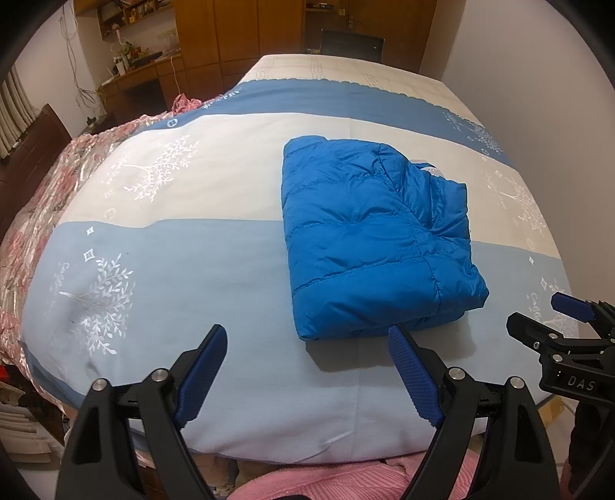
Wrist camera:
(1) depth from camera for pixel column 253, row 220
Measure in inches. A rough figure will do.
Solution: Looks like 14in.
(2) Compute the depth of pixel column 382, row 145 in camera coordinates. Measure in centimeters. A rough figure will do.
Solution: That's 30cm.
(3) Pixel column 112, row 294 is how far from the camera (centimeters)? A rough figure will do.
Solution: Roughly 29cm from the viewpoint.
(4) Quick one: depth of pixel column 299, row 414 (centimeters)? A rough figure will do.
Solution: I'd say 23cm.
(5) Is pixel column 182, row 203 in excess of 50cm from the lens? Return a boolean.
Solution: False
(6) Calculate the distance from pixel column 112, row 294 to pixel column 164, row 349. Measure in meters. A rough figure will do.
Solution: It comes to 0.15m.
